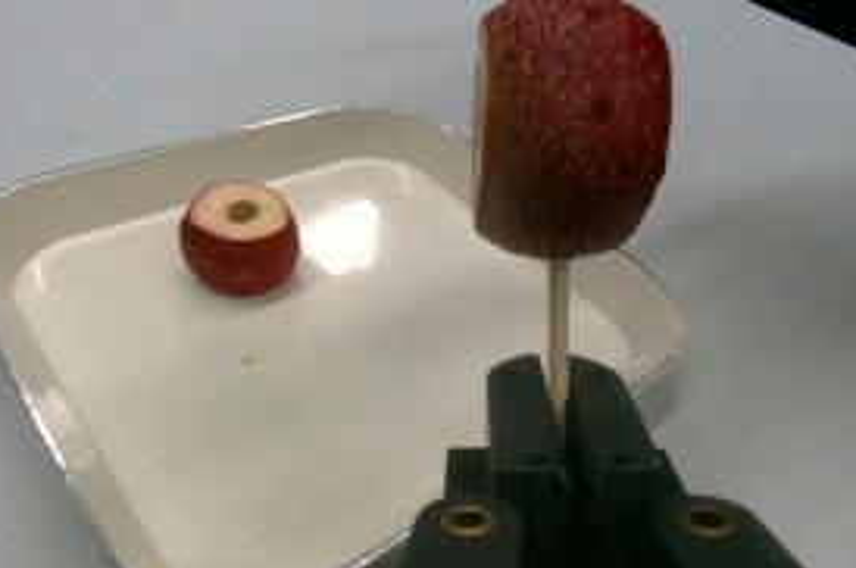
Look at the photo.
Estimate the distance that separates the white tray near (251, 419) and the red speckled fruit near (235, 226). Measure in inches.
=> 2.1 inches.
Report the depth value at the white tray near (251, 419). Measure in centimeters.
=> 16.1 centimeters.
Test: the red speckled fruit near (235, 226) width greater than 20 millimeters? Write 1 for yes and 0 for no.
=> 1
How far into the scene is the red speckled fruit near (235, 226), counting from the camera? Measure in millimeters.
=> 178 millimeters.
